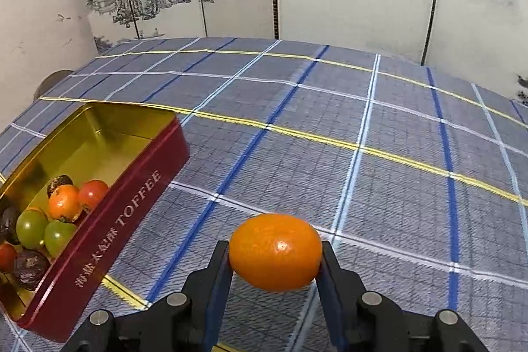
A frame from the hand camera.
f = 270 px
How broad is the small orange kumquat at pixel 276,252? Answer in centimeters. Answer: The physical width of the small orange kumquat at pixel 276,252 comes out to 3.8 cm.
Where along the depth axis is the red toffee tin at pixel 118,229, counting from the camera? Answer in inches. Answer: The distance from the camera to the red toffee tin at pixel 118,229 is 7.3 in.
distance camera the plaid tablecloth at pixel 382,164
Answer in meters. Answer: From the lens, the plaid tablecloth at pixel 382,164 is about 0.247 m away.
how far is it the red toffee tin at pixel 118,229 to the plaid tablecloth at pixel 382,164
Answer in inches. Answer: A straight line from the red toffee tin at pixel 118,229 to the plaid tablecloth at pixel 382,164 would be 9.7 in long.
